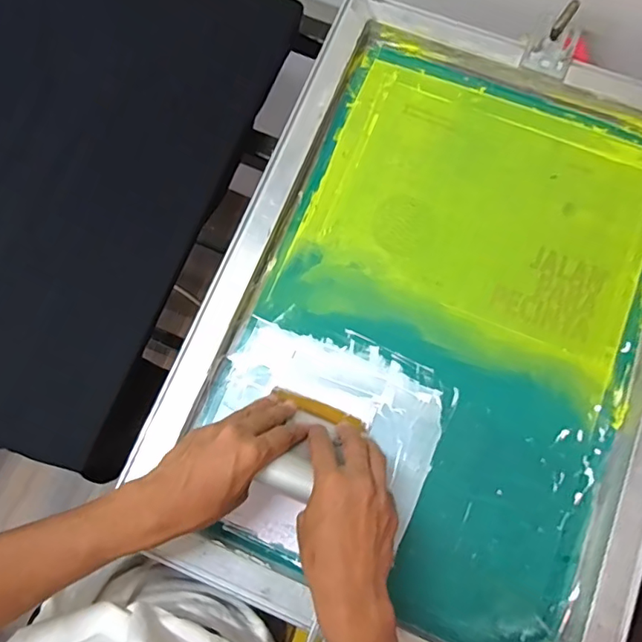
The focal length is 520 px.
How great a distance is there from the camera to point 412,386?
55.0 cm

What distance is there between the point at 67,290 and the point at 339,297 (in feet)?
1.048

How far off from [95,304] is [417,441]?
1.347ft

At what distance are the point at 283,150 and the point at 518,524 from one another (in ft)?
1.483

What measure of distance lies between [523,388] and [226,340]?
12.08 inches

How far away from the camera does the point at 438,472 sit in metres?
0.531

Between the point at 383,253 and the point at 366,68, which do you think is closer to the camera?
the point at 383,253

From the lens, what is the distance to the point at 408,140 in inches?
25.23

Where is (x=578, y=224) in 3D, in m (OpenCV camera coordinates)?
(0.272, -0.101, 0.635)

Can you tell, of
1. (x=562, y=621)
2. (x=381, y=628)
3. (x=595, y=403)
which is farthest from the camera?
(x=595, y=403)

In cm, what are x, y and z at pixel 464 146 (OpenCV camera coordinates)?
(15.5, -19.4, 64.5)

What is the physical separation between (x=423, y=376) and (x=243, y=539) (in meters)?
0.245

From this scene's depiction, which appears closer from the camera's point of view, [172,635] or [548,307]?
[172,635]

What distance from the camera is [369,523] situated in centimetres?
38.6

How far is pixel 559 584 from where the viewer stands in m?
0.516

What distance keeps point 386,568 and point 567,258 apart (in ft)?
1.324

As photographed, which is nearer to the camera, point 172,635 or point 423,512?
point 172,635

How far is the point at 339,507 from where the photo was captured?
1.261ft

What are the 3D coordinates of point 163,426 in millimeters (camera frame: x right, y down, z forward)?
(-153, 102, 479)

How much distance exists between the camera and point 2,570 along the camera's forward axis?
1.017 feet

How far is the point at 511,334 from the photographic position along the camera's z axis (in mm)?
584

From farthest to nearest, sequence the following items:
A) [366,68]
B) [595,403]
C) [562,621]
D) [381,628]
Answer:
[366,68]
[595,403]
[562,621]
[381,628]

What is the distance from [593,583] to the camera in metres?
0.504
